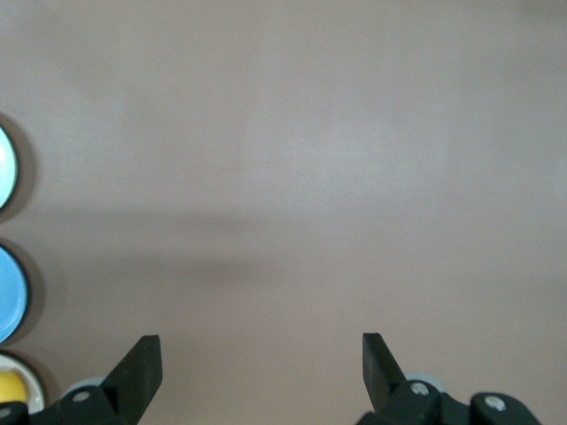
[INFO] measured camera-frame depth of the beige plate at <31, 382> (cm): 57.4
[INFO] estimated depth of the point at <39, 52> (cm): 54.7
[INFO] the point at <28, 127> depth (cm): 55.8
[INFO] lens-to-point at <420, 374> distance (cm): 60.1
